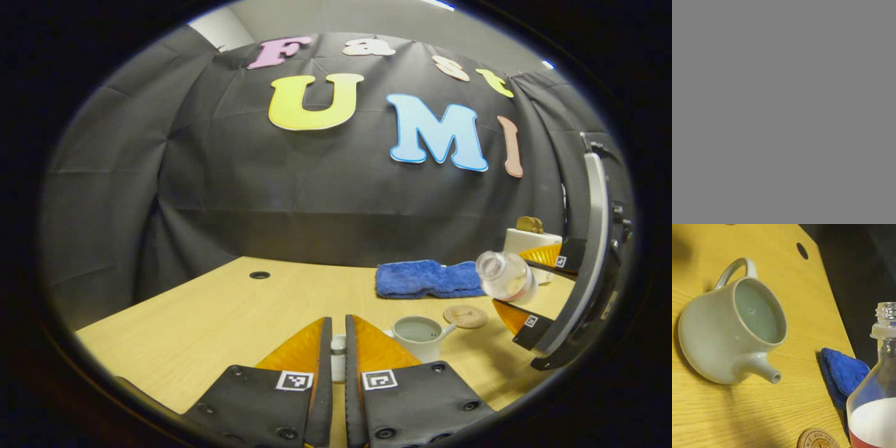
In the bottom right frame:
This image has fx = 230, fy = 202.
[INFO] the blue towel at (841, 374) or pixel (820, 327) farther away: Pixel (820, 327)
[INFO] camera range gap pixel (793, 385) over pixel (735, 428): 10.8 cm
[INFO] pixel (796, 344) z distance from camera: 33.3 cm
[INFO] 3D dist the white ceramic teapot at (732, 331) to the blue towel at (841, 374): 24.1 cm
